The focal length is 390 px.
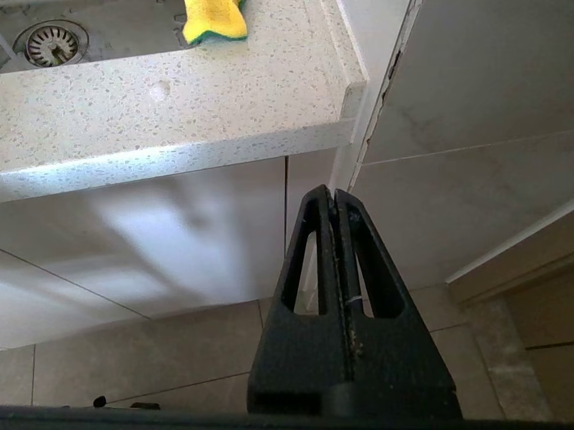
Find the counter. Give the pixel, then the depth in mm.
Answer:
(119, 120), 319 mm

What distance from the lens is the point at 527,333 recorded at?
1.116 meters

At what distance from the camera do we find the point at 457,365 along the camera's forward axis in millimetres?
1165

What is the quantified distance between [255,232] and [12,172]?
344 mm

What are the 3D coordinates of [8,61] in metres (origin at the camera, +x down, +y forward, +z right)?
(-0.262, 0.652, -0.475)

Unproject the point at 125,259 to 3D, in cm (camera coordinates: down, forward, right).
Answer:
(7.1, 60.2, -25.6)

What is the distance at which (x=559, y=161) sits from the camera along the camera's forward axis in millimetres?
497

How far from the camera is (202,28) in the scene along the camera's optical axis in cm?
34.1

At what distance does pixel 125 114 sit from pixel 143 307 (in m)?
0.736

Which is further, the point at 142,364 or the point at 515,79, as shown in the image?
the point at 142,364

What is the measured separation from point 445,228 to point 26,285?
71.0 centimetres

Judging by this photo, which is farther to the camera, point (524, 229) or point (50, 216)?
point (524, 229)

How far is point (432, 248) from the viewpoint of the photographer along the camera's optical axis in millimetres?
789

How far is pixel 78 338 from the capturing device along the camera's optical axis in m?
1.140

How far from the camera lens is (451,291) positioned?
125.4 cm

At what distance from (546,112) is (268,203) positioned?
31.8 centimetres

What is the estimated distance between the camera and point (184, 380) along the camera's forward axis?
1.109m

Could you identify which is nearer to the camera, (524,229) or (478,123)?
(478,123)
